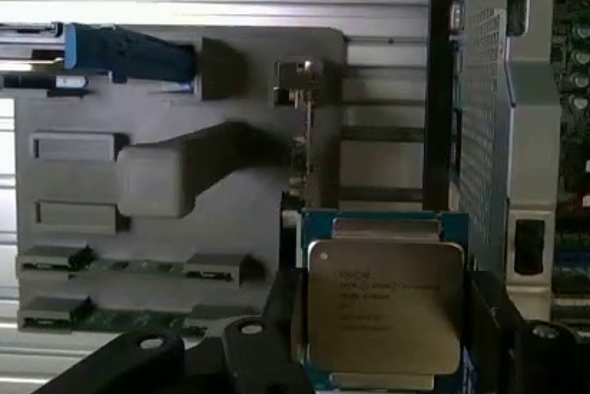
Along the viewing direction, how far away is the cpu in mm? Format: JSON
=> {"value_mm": 136}
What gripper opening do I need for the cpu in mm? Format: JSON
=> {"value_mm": 38}
